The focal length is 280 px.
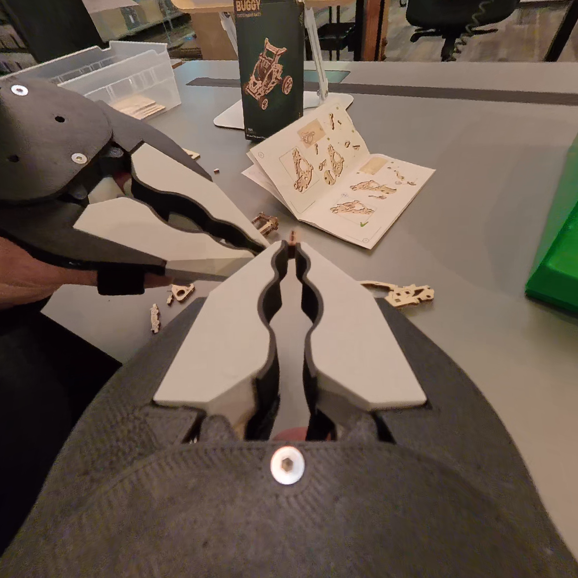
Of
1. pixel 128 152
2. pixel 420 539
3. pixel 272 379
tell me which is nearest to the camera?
pixel 420 539

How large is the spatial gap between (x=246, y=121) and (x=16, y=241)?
0.386 metres

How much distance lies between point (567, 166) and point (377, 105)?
0.976 ft

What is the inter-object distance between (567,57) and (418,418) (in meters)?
3.354

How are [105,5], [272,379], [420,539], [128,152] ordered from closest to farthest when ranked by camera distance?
[420,539]
[272,379]
[128,152]
[105,5]

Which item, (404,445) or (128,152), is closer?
(404,445)

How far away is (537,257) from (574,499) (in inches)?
6.62

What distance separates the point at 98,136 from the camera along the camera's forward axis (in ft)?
0.449

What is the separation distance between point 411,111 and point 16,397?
1.959 feet

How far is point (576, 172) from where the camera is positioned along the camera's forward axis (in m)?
0.204

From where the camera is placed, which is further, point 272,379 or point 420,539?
point 272,379

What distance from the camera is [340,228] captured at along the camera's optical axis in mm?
290

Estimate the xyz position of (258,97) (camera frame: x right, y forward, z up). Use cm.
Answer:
(-4.2, 38.3, 27.4)

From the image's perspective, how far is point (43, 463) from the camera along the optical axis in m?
0.217

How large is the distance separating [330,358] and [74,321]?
29.2cm

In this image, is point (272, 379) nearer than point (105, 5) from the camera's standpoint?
Yes

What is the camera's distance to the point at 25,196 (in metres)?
0.114

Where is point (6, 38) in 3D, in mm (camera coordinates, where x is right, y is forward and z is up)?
(-605, 575, 540)

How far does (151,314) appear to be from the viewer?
10.23 inches

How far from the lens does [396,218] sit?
0.963ft

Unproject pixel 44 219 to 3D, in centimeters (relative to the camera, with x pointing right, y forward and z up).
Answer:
(-10.3, 11.9, 3.0)

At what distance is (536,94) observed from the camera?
416 mm

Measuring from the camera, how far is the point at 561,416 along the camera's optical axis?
17.6cm
